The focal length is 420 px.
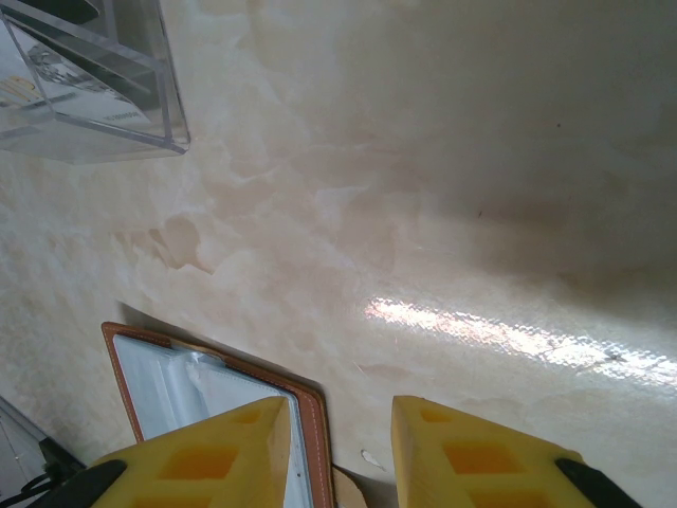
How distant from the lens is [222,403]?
0.663 ft

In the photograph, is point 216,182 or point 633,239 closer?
point 633,239

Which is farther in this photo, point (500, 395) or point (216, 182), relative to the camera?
point (216, 182)

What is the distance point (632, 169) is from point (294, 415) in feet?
0.488

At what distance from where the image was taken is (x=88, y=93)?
0.470 ft

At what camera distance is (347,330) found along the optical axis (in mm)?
153

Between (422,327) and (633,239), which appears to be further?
(422,327)

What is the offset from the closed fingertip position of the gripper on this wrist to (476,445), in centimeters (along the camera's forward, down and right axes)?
(-2.3, -0.4, 2.3)

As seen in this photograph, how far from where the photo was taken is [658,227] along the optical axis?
9.0 centimetres

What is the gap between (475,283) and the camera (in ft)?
0.389

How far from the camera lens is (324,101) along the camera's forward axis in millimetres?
126

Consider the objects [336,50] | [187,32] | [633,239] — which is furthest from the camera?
[187,32]

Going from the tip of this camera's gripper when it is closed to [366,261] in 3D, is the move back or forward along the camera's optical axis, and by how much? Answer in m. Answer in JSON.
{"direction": "forward", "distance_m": 0.045}

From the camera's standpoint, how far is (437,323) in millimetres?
130

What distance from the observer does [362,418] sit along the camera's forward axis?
165 mm

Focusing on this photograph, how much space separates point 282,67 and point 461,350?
10.5 cm

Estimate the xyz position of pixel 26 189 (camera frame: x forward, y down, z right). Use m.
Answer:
(0.279, -0.047, -0.212)

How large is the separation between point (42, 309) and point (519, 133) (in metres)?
0.388

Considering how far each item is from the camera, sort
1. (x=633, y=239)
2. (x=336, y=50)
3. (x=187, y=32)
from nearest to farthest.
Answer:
(x=633, y=239)
(x=336, y=50)
(x=187, y=32)

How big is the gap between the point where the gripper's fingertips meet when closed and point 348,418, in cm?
8.2

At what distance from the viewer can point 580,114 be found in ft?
0.298

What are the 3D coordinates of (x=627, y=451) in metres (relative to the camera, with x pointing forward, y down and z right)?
(0.110, 0.051, 0.077)

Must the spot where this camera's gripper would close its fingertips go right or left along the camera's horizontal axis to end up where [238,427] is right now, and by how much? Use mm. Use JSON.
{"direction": "left", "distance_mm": 19}

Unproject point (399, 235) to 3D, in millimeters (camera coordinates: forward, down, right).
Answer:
(127, -7, 19)

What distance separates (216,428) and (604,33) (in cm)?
10.8

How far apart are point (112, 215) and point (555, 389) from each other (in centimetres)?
22.1

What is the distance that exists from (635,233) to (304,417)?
0.455ft
